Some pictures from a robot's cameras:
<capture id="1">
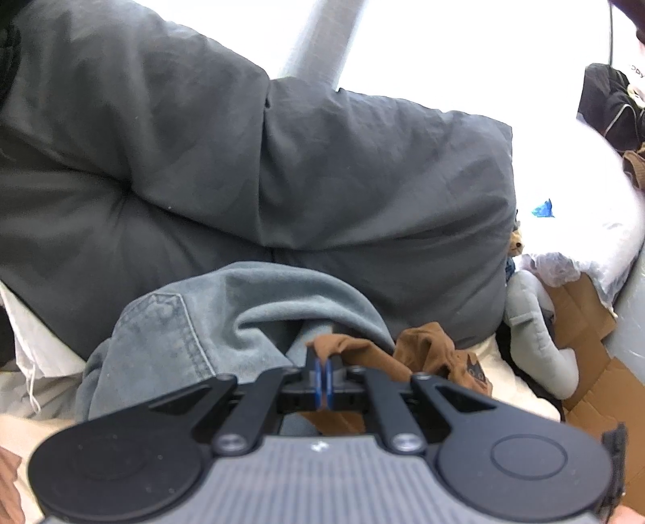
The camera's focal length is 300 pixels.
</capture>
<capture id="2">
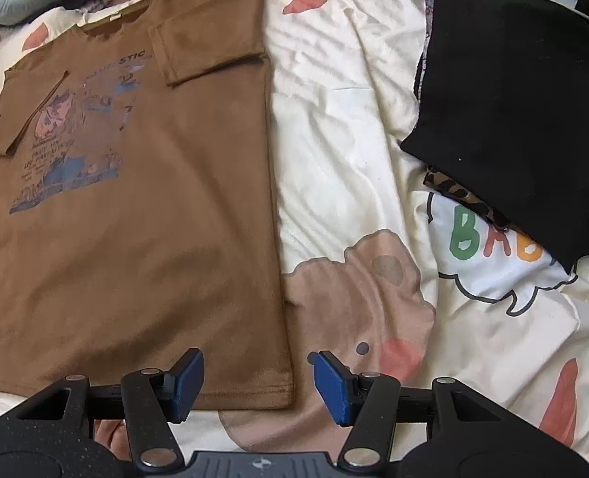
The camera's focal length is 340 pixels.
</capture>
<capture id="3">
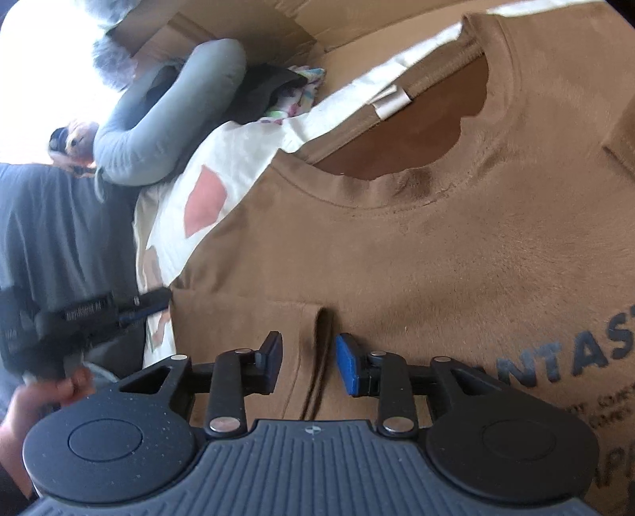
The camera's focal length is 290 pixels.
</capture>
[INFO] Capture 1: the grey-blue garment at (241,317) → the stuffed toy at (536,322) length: 50.5 cm
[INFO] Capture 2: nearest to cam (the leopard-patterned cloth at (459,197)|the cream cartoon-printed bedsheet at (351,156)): the leopard-patterned cloth
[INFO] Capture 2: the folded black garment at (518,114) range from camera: 25.9 cm
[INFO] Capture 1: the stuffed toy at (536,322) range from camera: 43.6 cm
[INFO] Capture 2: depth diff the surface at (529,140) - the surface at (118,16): -23.7 cm
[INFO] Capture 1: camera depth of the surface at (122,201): 24.5 cm
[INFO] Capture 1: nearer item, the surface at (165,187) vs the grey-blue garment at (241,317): the grey-blue garment at (241,317)
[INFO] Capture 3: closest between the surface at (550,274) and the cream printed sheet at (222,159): the surface at (550,274)
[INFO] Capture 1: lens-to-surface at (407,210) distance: 35.4 cm
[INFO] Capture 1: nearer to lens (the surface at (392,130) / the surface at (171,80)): the surface at (171,80)
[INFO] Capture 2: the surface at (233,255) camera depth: 30.5 cm
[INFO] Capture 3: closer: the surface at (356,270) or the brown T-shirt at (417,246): the brown T-shirt at (417,246)
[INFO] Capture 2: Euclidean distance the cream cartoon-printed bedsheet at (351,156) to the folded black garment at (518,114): 17.4 cm
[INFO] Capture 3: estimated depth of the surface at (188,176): 29.1 cm
